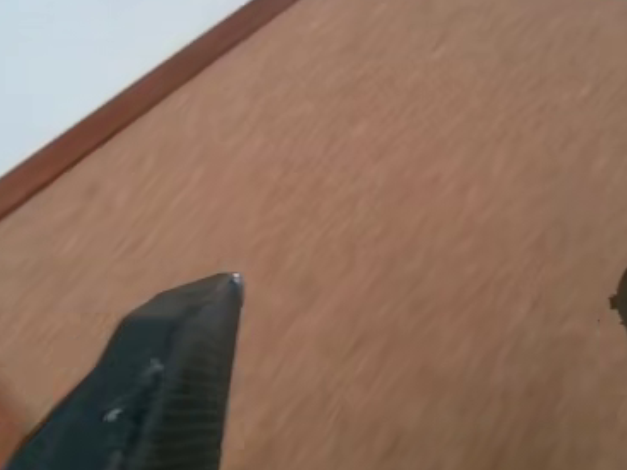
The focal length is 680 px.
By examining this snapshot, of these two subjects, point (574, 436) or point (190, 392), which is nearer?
point (190, 392)

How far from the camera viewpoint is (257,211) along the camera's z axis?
23.5 centimetres

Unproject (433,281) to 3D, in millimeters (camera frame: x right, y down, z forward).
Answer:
(36, 14, 200)

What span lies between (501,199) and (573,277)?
3.8 centimetres

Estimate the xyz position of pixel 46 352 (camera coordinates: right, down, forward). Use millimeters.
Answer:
(-79, 36, 209)

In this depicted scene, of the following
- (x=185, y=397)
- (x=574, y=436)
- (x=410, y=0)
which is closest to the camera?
(x=185, y=397)

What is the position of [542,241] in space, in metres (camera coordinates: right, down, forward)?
(0.071, 0.002, 0.202)

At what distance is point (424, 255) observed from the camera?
0.21m

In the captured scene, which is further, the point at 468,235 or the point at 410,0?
the point at 410,0

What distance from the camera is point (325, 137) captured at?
0.25 meters

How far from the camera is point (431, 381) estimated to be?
177 millimetres

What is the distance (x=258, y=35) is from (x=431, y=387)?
0.19 m

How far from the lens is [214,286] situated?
10.0 centimetres

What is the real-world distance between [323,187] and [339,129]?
3.0cm

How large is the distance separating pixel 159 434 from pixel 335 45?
0.25 metres

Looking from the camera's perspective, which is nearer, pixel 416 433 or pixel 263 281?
pixel 416 433

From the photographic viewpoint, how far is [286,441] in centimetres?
17.4

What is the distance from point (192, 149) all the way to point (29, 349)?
0.306 ft

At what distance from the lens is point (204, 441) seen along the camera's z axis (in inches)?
3.19

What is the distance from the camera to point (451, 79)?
261 millimetres

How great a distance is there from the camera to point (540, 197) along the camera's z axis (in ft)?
0.70

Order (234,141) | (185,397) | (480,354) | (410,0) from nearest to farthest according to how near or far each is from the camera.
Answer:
(185,397) → (480,354) → (234,141) → (410,0)

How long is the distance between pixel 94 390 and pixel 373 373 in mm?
122
